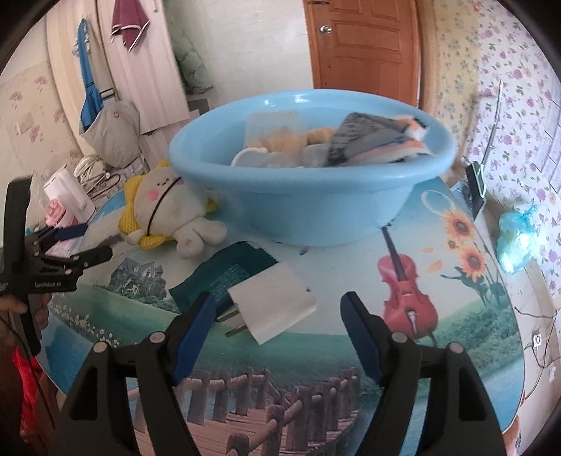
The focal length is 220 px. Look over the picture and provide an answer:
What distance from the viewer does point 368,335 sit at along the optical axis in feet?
0.24

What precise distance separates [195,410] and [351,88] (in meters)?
1.77

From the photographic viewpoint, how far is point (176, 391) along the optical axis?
10.6cm

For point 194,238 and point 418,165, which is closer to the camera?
point 418,165

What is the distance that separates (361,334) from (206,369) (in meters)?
0.10

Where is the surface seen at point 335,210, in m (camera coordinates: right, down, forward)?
(0.034, -0.015, 0.122)

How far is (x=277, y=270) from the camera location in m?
0.14

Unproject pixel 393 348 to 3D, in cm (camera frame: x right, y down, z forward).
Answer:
(4.4, 4.2, 6.4)

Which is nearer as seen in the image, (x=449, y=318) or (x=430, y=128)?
(x=449, y=318)

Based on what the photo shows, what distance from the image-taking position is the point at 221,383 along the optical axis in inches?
4.41

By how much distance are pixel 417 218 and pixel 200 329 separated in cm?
21.3

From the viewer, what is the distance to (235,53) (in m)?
1.03

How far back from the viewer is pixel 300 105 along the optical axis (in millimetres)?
252

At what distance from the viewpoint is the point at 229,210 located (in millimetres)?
230

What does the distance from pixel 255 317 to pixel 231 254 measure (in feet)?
0.23

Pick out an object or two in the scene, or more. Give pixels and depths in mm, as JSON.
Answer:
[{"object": "cloth", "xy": [224, 275], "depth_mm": 160}, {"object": "plug", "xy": [274, 307], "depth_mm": 121}]

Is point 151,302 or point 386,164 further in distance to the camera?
point 151,302

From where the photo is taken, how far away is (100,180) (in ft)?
2.27
